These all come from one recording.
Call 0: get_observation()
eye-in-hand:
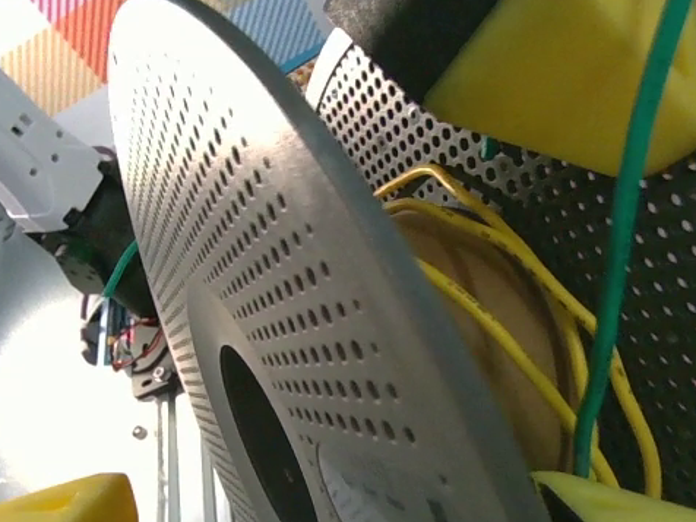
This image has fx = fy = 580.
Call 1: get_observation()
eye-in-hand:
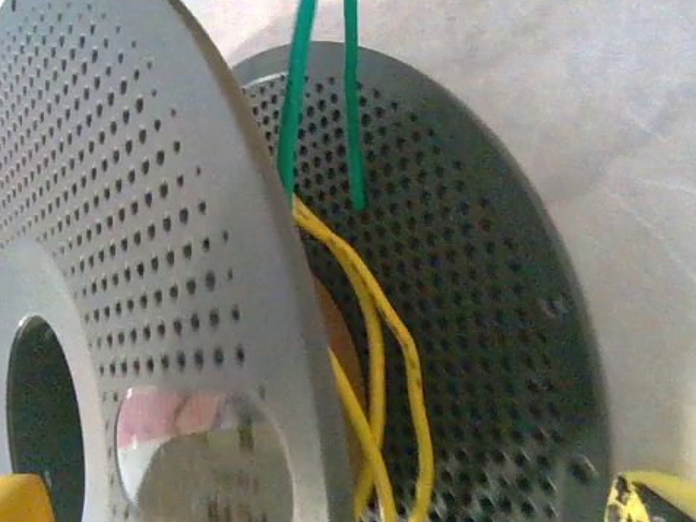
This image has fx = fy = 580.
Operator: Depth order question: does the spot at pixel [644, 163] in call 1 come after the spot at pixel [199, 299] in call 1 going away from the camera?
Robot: yes
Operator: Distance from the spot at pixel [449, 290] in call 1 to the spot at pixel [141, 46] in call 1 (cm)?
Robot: 7.5 cm
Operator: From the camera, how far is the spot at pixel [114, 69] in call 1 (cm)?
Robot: 8.7 cm
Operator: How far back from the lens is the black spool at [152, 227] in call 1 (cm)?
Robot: 8.0 cm
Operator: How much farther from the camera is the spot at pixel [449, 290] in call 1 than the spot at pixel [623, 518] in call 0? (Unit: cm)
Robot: 5.0 cm
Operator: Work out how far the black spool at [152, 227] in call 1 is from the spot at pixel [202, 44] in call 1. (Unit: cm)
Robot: 2.6 cm
